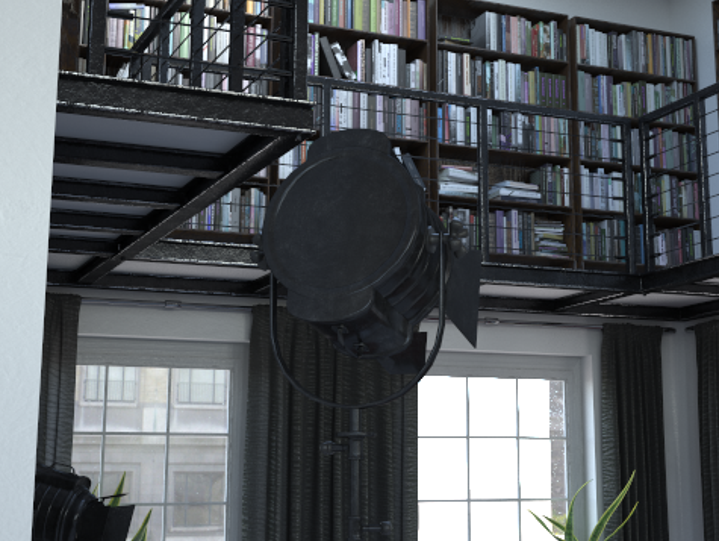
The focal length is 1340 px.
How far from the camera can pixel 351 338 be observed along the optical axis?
2.45m

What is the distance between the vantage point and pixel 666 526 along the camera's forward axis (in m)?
7.60

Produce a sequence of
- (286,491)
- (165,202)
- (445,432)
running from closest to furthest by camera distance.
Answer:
(165,202), (286,491), (445,432)

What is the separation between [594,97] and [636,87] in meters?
0.31

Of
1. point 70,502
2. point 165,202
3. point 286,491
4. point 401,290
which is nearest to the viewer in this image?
point 401,290

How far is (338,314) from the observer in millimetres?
2351

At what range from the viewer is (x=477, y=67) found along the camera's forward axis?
744 centimetres

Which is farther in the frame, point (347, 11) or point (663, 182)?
point (663, 182)

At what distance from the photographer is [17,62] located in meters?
2.05

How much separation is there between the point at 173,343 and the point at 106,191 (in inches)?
90.2

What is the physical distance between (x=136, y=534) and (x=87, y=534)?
2.40 ft

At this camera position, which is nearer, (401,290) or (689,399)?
(401,290)

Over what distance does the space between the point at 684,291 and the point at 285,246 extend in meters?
4.81

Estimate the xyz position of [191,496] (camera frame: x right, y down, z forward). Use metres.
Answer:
(-0.84, 1.13, 6.89)

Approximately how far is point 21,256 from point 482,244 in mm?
4626

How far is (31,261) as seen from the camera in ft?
6.60

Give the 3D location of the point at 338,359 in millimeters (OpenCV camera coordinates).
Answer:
(-106, 460, 7007)

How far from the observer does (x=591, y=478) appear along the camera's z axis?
25.2ft

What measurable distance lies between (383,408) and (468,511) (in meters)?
0.85

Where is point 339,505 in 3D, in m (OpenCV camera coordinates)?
(-0.09, 1.18, 6.89)

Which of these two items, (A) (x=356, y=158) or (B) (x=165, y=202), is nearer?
(A) (x=356, y=158)

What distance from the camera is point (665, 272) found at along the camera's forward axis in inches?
262

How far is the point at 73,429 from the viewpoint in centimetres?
653
